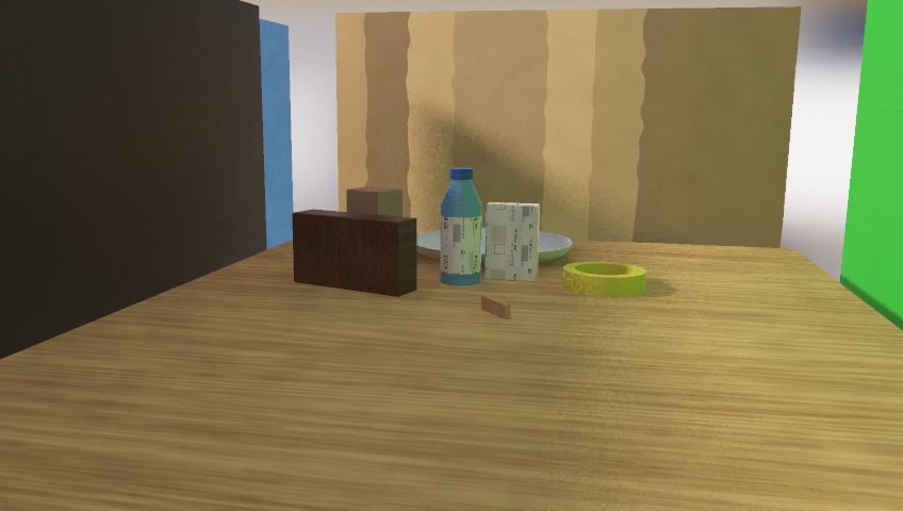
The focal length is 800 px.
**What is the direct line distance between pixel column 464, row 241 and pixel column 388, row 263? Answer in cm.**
11.2 centimeters

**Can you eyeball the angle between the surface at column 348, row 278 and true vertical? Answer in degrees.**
0 deg

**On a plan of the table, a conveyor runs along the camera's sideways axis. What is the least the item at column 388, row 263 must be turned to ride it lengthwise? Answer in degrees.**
29 deg

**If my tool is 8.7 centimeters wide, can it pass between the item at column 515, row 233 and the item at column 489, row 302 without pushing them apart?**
yes

